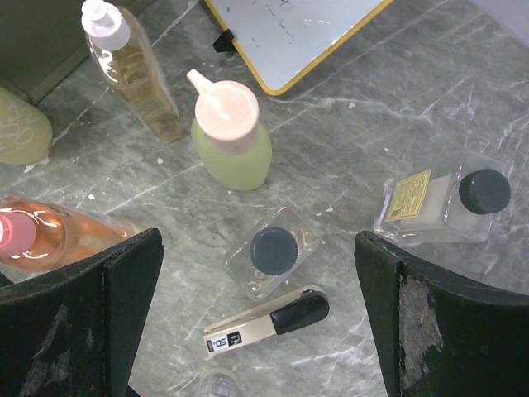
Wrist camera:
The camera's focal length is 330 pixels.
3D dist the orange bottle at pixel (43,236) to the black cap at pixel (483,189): 33.3 cm.
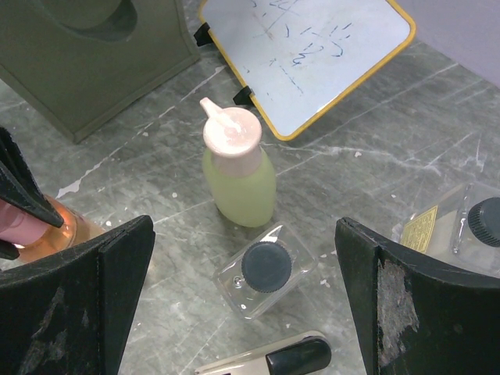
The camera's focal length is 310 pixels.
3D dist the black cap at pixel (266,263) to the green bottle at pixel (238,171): 9.1 cm.
